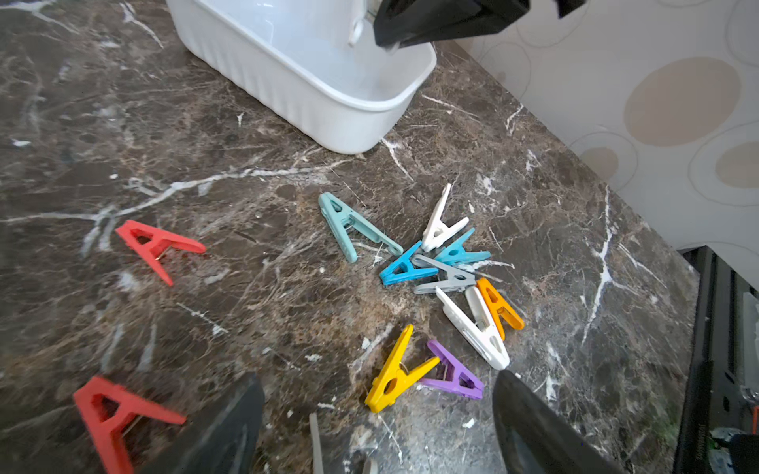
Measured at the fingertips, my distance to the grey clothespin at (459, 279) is 15.0 centimeters.
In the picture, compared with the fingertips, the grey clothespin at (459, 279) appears higher.
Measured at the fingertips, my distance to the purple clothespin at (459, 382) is 12.7 centimeters.
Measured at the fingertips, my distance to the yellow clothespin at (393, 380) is 8.6 centimeters.
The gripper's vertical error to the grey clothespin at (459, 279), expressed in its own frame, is 4.5 centimeters down.
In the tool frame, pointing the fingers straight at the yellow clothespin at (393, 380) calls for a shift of 1.1 centimeters to the right and 6.8 centimeters down.
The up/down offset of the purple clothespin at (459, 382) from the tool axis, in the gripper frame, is 9.0 centimeters down.
